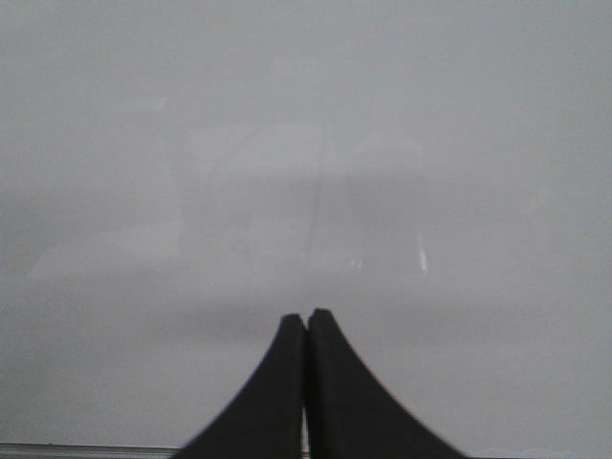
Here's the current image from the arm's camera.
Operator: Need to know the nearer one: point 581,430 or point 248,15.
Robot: Point 248,15 is in front.
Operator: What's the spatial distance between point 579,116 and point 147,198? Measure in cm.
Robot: Estimated: 23.6 centimeters.
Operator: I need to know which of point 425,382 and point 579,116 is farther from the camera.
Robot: The more distant is point 425,382.
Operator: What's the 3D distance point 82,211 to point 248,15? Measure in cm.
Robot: Just about 14.2 centimeters.
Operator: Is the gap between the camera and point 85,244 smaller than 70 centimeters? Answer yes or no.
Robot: yes
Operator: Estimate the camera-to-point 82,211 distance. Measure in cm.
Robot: Looks like 26.8 centimeters.
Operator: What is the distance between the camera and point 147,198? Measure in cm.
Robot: Roughly 26.0 centimeters.
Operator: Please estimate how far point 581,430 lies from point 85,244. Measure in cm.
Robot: It comes to 33.8 centimeters.
